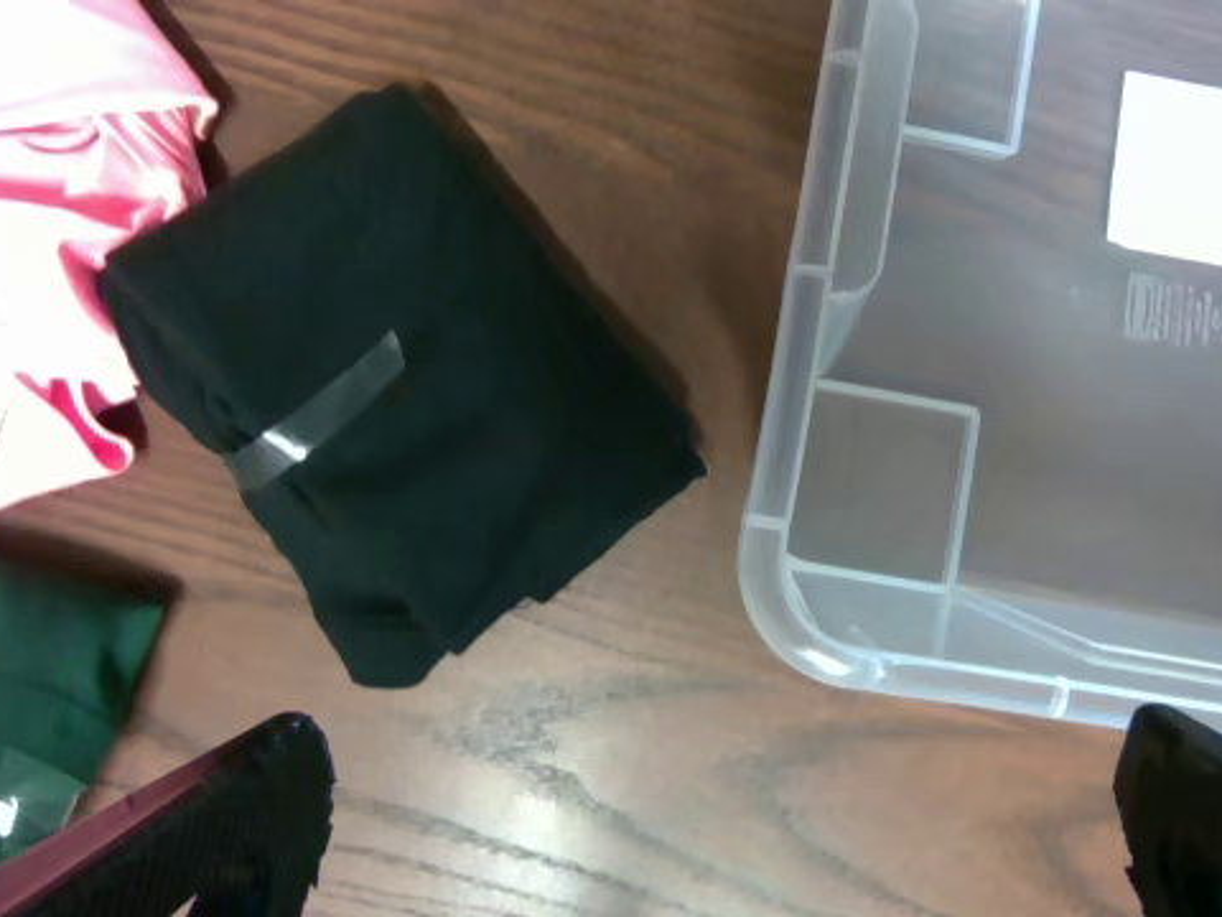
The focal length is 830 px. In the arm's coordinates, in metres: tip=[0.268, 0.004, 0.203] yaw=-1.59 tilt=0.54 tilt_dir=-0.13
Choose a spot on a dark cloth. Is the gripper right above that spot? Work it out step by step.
Dark cloth: at (510, 457)
Going straight down, the gripper lands at: (661, 599)
Gap right in the image ≈ -0.050 m
Gap up in the image ≈ 0.048 m
Image right, in the arm's axes = (cos(yaw), sin(yaw)) = (cos(-1.59), sin(-1.59)) = (-0.019, -1.000)
Image up, in the arm's axes = (-sin(yaw), cos(yaw)) = (1.000, -0.019)
Move = gap right * image right + gap up * image up = -0.050 * (-0.019, -1.000) + 0.048 * (1.000, -0.019) = (0.049, 0.049) m
Target = tip + move = (0.268, 0.004) + (0.049, 0.049) = (0.317, 0.053) m
Length of the move = sqrt(0.049^2 + 0.049^2) = 0.069 m
Lined up (within 0.02 m)? 0.069 >= 0.02, so no
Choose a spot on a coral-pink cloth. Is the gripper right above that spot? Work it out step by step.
Coral-pink cloth: at (52, 110)
Going straight down, the gripper lands at: (661, 599)
Gap right in the image ≈ -0.204 m
Gap up in the image ≈ 0.160 m
Image right, in the arm's axes = (cos(yaw), sin(yaw)) = (cos(-1.59), sin(-1.59)) = (-0.019, -1.000)
Image up, in the arm's axes = (-sin(yaw), cos(yaw)) = (1.000, -0.019)
Move = gap right * image right + gap up * image up = -0.204 * (-0.019, -1.000) + 0.160 * (1.000, -0.019) = (0.164, 0.201) m
Target = tip + move = (0.268, 0.004) + (0.164, 0.201) = (0.432, 0.205) m
Length of the move = sqrt(0.164^2 + 0.201^2) = 0.259 m
Lined up (within 0.02 m)? 0.259 >= 0.02, so no
